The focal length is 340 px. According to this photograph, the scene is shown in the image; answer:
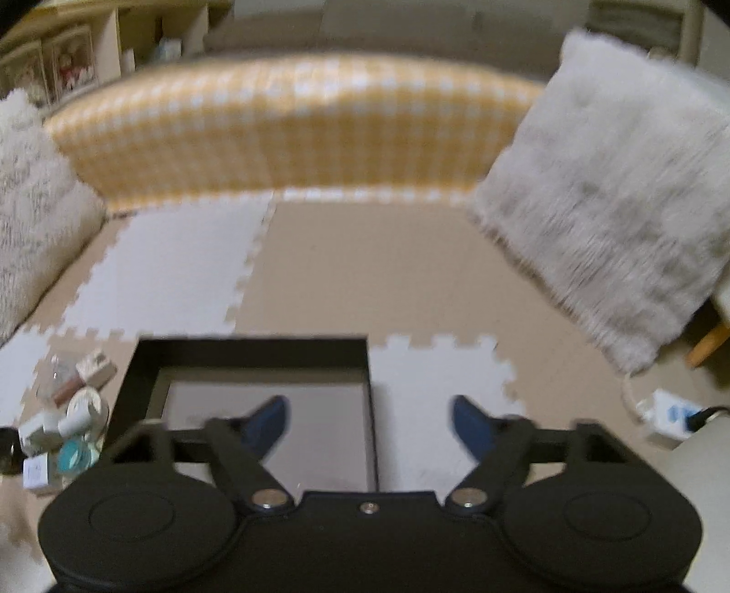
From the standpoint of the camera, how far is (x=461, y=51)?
1.105 metres

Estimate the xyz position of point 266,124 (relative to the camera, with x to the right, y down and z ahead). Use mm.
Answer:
(-149, -268, 403)

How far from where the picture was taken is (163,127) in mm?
381

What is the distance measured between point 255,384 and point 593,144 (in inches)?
17.23

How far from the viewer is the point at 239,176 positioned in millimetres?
488

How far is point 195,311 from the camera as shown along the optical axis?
1.159ft

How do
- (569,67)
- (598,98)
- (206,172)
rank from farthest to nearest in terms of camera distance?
1. (206,172)
2. (569,67)
3. (598,98)

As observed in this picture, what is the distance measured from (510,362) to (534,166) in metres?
0.252

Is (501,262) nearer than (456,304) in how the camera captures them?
No

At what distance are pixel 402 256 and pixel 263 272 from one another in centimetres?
17.6

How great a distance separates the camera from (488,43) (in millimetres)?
1082

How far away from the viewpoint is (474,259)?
43.7 centimetres

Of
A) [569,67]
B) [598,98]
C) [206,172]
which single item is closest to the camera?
[598,98]

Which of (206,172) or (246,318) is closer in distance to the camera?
(246,318)

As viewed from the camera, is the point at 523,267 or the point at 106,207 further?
the point at 106,207

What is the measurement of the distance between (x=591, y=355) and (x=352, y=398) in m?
0.278

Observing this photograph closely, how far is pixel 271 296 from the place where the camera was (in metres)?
0.375

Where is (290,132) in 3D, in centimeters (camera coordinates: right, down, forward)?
(-11.7, -26.0, 42.1)

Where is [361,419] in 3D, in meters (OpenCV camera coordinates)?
(-0.010, 0.087, 0.277)

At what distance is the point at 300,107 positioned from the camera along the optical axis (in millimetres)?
387

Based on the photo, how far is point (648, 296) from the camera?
282 millimetres

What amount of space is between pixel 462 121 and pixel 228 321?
1.333ft

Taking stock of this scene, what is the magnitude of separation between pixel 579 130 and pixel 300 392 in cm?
41.9
